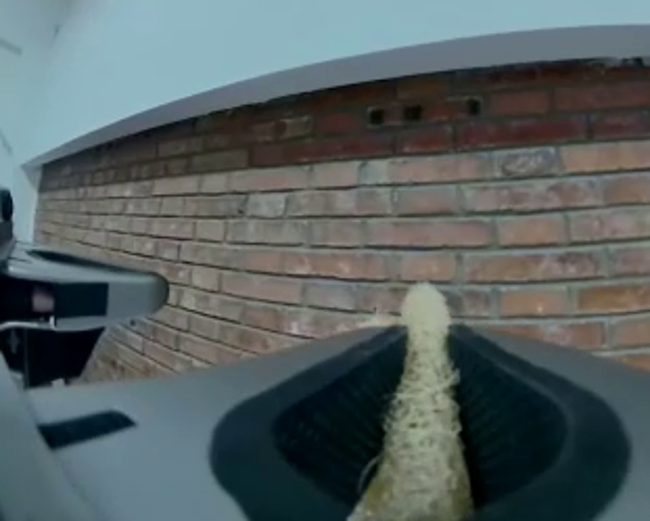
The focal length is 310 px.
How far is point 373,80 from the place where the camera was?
1.708 feet

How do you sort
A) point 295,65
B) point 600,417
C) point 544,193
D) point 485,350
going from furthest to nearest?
point 295,65 > point 544,193 > point 485,350 > point 600,417

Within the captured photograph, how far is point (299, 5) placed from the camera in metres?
0.499

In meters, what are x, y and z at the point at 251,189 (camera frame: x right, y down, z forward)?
(-0.171, -0.155, 0.735)

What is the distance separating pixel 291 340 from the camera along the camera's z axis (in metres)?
0.680

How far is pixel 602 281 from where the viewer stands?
0.377 metres

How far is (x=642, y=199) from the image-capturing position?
0.329 m

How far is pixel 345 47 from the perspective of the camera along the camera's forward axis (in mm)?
446

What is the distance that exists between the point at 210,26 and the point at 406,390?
850mm

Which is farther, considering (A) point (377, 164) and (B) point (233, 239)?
(B) point (233, 239)

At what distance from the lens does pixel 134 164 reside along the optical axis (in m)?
1.027

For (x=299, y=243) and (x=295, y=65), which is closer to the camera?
(x=295, y=65)

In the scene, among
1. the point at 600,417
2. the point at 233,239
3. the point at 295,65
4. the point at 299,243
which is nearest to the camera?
the point at 600,417

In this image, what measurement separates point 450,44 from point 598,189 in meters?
0.341

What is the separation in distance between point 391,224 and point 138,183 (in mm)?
866

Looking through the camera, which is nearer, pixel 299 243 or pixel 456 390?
pixel 456 390

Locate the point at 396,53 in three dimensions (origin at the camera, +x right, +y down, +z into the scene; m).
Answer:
(0.096, -0.321, 0.417)

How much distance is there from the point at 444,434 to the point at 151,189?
106.1 cm

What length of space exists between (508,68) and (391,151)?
0.905 ft

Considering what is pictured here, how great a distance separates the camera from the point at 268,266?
0.707 meters

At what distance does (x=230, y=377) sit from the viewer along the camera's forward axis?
0.083m

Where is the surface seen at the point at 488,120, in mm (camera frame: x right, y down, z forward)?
(275, -236, 455)

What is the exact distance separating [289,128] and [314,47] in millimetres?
221
